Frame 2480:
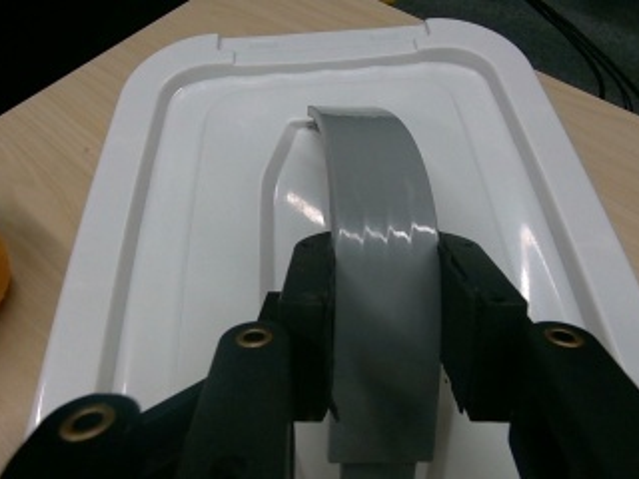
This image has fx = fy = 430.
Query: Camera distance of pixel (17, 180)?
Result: 33.4 centimeters
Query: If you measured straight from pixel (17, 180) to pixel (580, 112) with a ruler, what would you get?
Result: 44.0 centimeters
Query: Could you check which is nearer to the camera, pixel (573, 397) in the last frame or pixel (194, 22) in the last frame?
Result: pixel (573, 397) in the last frame
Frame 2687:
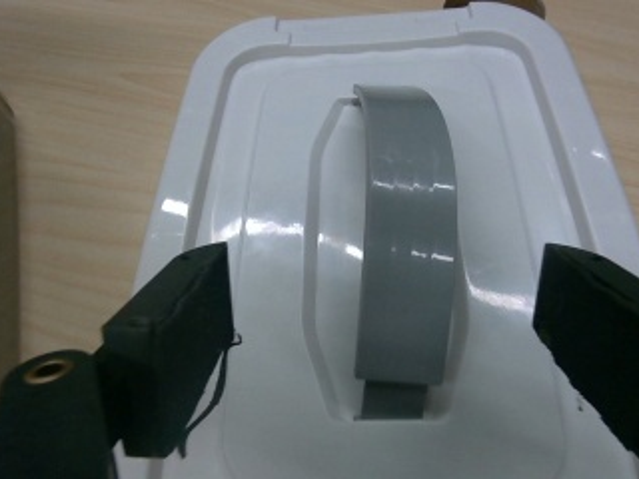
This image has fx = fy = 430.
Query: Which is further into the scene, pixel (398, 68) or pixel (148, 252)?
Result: pixel (398, 68)
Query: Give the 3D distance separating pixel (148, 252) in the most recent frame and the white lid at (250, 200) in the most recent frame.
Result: 4.4 centimeters
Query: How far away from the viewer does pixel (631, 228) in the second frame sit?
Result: 14.8 centimeters
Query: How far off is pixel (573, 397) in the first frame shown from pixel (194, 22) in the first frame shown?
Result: 46.2 centimeters
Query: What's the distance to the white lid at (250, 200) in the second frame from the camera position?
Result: 17.9 centimeters
